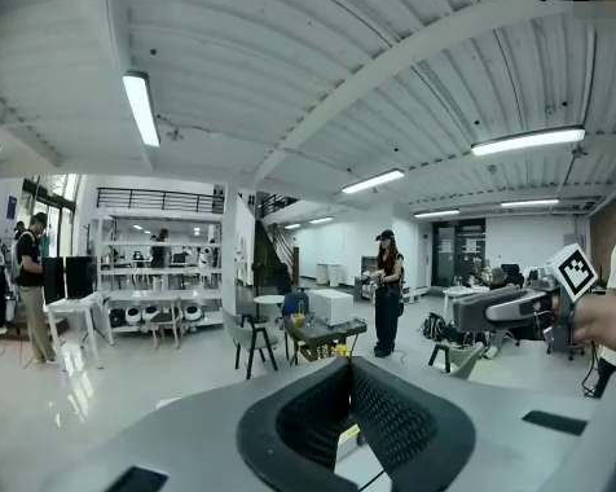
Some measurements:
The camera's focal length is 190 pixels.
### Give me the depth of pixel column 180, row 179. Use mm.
About 3587 millimetres.

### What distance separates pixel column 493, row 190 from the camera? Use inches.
About 135.5 inches.

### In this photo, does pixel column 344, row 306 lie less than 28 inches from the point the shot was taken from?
No.

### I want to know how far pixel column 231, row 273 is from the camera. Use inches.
About 145.6 inches.

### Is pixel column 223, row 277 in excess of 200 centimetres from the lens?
Yes.

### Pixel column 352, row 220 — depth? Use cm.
About 591.2 centimetres.

